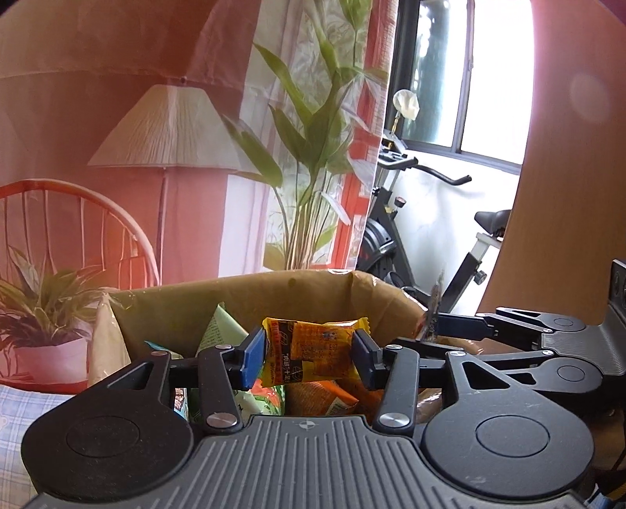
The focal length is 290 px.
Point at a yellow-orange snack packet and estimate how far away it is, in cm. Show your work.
Position in the image: (303, 351)
Opposite edges: (314, 323), (314, 381)
Apparent size = 381 - 323 = 58 px
Physical size ≈ 2.8 cm
Depth = focal length · physical size / apparent size = 290 · 2.8 / 58 = 14.0 cm
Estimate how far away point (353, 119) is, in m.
0.57
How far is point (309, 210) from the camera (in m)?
0.58
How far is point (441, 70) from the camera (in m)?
1.43
